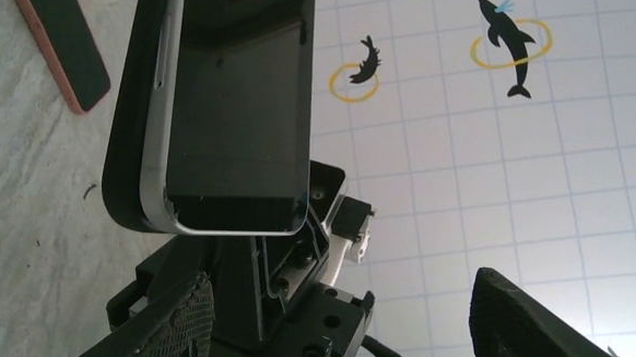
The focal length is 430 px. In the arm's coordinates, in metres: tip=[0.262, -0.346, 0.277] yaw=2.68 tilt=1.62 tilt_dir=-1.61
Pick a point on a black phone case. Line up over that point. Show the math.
Black phone case: at (125, 150)
Where the gripper would land: left of the picture
Offset right in the picture ≈ -0.038 m (measured parallel to the ground, though from here the point appears right of the landing spot)
Offset up in the picture ≈ 0.009 m
Picture right, in the arm's axes = (cos(yaw), sin(yaw)) = (cos(2.68), sin(2.68)) = (-0.895, 0.445)
Picture up, in the arm's axes = (-sin(yaw), cos(yaw)) = (-0.445, -0.895)
Move = offset right × picture right + offset up × picture up = -0.038 × (-0.895, 0.445) + 0.009 × (-0.445, -0.895) = (0.030, -0.025) m
New position = tip + move = (0.262, -0.346) + (0.030, -0.025) = (0.292, -0.371) m
Distance to move = √(0.030² + (-0.025)²) = 0.039 m
Lined up to begin with (within 0.02 m)? 0.039 ≥ 0.02, so no
